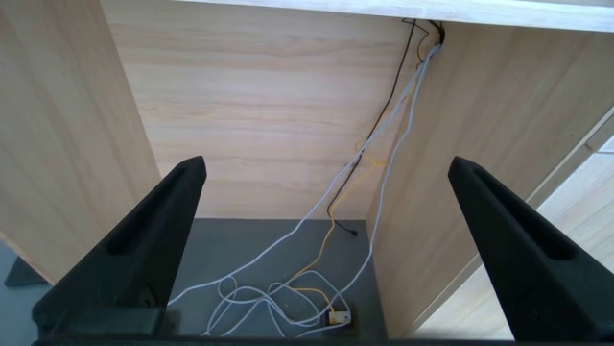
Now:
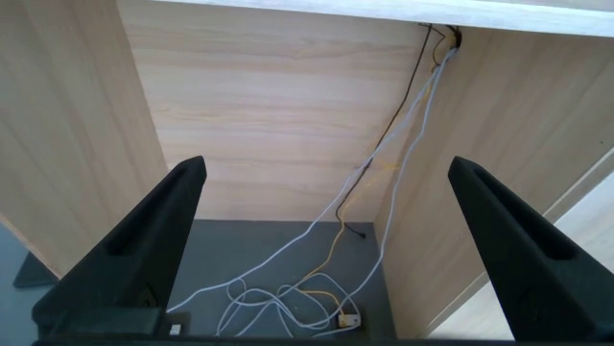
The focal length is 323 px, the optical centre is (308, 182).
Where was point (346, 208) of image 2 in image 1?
[336, 205]
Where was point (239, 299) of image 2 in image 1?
[230, 297]
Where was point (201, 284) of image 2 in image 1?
[192, 282]
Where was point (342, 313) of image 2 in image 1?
[332, 310]
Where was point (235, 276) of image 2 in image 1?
[226, 273]
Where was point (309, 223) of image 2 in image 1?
[299, 221]
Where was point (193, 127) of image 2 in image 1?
[181, 125]
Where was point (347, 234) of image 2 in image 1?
[338, 231]
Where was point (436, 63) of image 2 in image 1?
[421, 60]
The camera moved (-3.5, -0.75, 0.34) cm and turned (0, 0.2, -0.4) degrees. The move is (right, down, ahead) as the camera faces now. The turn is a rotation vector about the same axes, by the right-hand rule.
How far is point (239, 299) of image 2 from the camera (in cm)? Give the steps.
Match in image 1: (230, 297)
Lens distortion: small
Without the rotation = (230, 297) rotated by (0, -0.2, 0.4) degrees = (228, 297)
Parallax in x = 228 - 239 = -11 px
Pixels from centre = 228 - 308 = -80 px
Depth = (focal length * move right - pixels from centre * move ahead) / parallax = (323 * (-3.5) - (-80) * 0.34) / (-11) = (-1130.5 - (-27.2)) / (-11) = -1103.3 / (-11) = 100.3 cm
